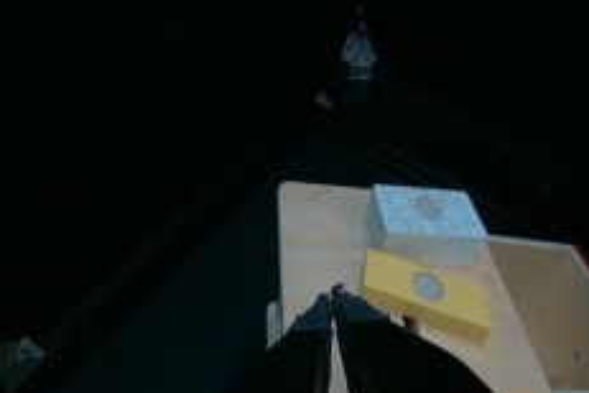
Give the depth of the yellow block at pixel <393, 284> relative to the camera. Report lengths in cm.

22 cm

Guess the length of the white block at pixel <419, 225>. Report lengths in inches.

3 in

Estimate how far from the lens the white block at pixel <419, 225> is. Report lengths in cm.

24 cm

